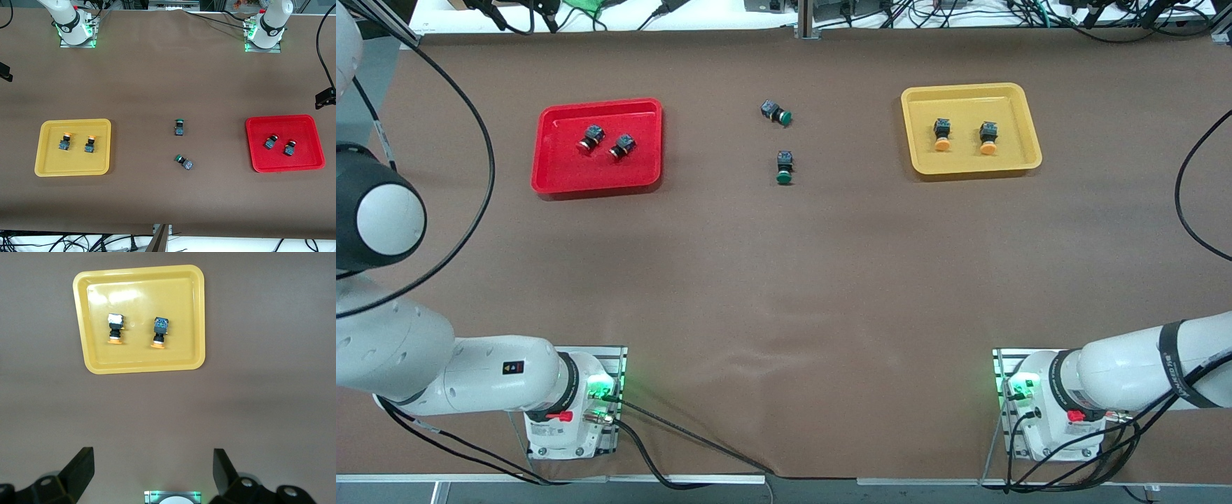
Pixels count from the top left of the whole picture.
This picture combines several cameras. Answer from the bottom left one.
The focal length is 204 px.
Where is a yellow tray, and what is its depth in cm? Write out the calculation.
Position in the image: (141, 360)
Opposite edges: (78, 323), (204, 316)
Apparent size = √((204 - 78)² + (323 - 316)²) = 126 px
Physical size ≈ 33.6 cm
Depth = focal length × physical size / apparent size = 204 × 33.6 / 126 = 54.4 cm
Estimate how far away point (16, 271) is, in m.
0.53
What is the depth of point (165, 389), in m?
0.61
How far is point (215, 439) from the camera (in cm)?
64.6
